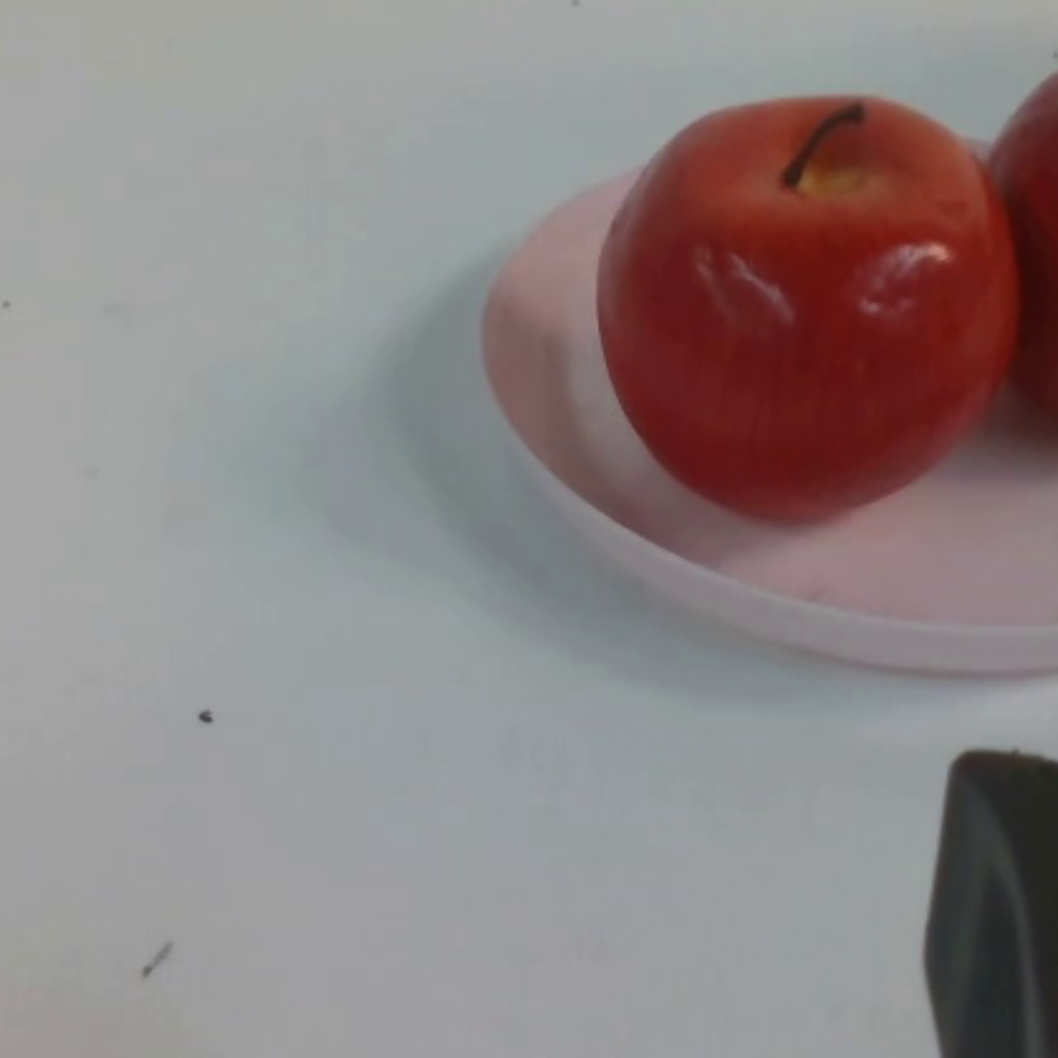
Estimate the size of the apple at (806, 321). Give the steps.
Real span: about 8.0 cm
Opposite edges: (806, 99), (806, 521)
Span in pixels = 521 - 99 = 422 px
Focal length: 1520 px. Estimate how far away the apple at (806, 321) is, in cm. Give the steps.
Depth = focal length * real span / span in pixels = 1520 * 8.0 / 422 = 28.8 cm
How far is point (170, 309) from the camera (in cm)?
38.4
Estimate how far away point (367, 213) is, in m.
0.415
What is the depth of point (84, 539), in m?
0.322
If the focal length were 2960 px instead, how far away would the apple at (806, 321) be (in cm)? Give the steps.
Depth = focal length * real span / span in pixels = 2960 * 8.0 / 422 = 56.1 cm
